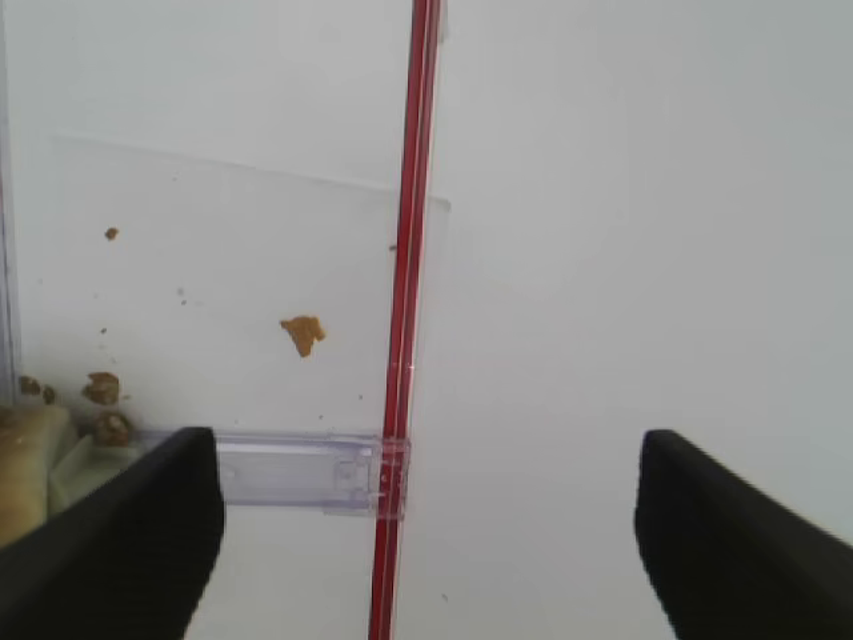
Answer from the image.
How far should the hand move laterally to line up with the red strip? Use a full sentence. To be in line with the red strip, the fingertips should slide 0.1 cm to the left.
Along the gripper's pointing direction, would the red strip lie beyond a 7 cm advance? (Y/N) Y
